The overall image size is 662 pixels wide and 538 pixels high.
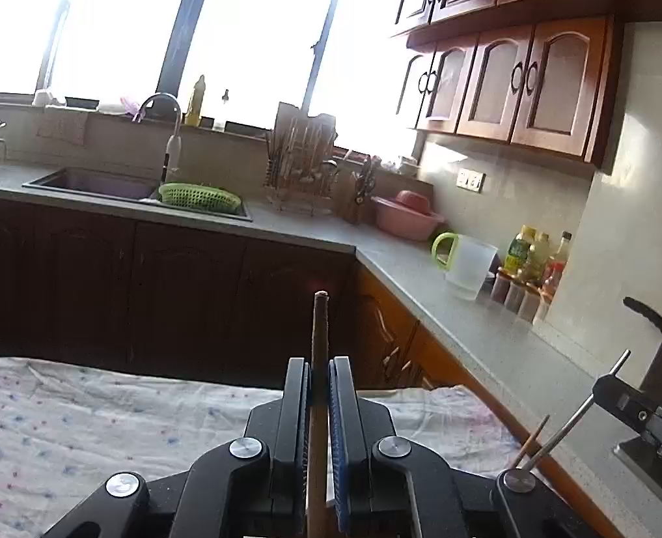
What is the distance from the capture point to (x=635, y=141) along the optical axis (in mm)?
707

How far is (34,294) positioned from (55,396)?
3.031 ft

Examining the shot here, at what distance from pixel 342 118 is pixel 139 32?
1.098 meters

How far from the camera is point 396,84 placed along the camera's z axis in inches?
71.20

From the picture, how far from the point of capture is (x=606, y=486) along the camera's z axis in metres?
0.400

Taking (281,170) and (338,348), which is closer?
(338,348)

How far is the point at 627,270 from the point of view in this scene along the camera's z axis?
2.368 ft

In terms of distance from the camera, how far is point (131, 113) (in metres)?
1.452

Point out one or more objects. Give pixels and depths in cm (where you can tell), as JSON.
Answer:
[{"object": "brown wooden stick", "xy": [319, 330]}, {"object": "dish rack", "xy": [300, 161], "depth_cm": 154.0}, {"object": "sink", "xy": [98, 184], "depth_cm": 133.8}, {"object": "metal rod", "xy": [572, 423]}, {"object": "floral cloth", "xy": [53, 441], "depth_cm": 33.5}, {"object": "green basket", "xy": [199, 197], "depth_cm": 124.8}]

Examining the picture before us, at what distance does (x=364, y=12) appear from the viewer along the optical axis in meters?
1.740

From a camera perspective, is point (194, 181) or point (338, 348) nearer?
point (338, 348)

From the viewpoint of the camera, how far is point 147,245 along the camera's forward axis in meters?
1.141

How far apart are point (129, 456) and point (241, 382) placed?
1.070 meters

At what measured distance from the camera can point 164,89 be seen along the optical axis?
1.598 meters

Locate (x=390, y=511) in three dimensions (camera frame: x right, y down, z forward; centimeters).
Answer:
(1.2, 4.8, 6.9)

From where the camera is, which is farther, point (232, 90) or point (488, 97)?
point (232, 90)

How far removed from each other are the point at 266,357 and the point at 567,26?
145.9 cm

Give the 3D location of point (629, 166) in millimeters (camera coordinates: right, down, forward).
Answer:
(703, -238, 728)
